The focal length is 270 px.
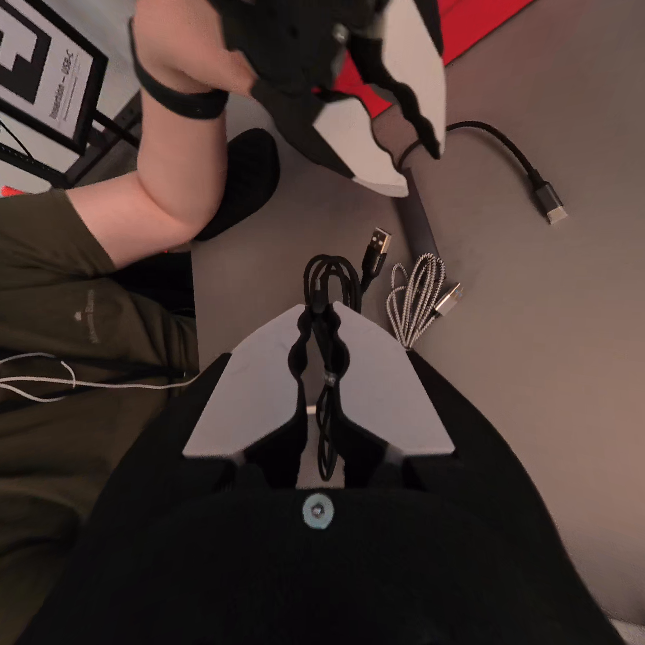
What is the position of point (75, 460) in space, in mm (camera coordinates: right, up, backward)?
(-272, -152, -298)

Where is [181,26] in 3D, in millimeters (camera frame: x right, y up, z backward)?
(-79, 166, -152)

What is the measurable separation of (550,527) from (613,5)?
38.0cm

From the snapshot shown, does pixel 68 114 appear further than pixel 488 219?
Yes

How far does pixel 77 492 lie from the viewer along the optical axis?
0.940ft

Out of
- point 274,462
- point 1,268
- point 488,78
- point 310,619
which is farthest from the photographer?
point 1,268

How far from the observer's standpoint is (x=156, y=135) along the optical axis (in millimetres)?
249

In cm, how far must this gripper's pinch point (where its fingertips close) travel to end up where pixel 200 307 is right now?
31.0

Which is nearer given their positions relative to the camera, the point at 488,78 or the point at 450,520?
the point at 450,520

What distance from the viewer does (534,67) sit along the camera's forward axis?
9.24 inches

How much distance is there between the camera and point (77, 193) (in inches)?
12.54

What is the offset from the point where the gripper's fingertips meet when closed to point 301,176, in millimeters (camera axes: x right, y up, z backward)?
(-26, 180, -200)

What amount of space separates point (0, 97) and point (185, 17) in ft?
2.290

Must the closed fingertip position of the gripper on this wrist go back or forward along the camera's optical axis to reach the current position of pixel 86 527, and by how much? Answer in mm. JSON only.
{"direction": "back", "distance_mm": 94}

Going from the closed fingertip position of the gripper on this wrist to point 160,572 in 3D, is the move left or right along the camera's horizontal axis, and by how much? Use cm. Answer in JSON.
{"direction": "left", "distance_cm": 2.4}

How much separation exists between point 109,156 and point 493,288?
3245 mm

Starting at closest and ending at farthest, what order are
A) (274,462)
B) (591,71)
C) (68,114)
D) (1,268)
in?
(274,462)
(591,71)
(1,268)
(68,114)

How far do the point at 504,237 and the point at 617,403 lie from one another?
0.457 ft

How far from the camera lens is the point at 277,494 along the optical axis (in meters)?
0.053

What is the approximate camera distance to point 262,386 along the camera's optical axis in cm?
8.2

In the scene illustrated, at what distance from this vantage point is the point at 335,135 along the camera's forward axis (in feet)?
0.504

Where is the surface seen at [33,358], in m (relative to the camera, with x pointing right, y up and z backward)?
(-0.329, -0.041, -0.308)

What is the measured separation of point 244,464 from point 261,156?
1.312 ft

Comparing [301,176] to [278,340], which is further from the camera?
[301,176]

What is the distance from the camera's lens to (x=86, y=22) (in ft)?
5.505

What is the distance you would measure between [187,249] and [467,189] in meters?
0.651

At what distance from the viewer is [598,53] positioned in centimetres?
21.4
